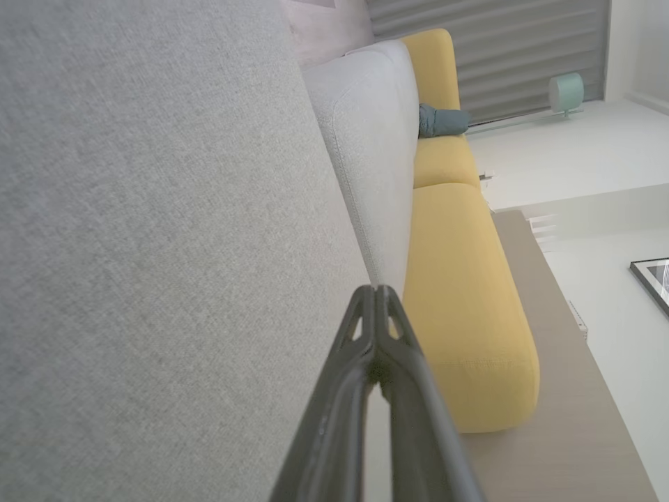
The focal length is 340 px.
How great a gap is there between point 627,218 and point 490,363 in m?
1.735

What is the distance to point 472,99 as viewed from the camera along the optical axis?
341.8cm

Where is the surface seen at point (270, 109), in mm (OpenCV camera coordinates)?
(-51, -115, 287)

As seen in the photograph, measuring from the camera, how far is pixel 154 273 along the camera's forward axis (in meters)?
0.163

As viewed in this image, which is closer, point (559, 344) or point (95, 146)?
point (95, 146)

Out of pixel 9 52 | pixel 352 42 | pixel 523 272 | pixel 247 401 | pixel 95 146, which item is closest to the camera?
pixel 9 52

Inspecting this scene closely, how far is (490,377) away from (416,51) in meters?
2.523

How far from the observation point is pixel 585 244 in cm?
184.7

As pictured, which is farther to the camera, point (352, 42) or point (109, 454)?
point (352, 42)

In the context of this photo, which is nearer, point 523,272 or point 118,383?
point 118,383

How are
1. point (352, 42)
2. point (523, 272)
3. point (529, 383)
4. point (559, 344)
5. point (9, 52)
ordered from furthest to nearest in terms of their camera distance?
point (352, 42), point (523, 272), point (559, 344), point (529, 383), point (9, 52)

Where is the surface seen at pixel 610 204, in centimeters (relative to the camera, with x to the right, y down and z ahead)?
(155.9, -26.9, 175.7)

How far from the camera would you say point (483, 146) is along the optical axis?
2.886 meters

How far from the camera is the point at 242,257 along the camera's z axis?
0.718 feet

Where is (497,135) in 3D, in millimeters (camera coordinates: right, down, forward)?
(1509, -1074, 3038)

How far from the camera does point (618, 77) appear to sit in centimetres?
296.9

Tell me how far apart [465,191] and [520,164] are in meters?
1.172

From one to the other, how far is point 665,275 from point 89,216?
6.991 ft

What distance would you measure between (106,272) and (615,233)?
2.435 metres

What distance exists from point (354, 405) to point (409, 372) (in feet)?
0.043

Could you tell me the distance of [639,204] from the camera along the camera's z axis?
1719 mm

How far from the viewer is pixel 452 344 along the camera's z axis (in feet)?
2.625

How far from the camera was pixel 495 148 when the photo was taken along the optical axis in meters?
2.754
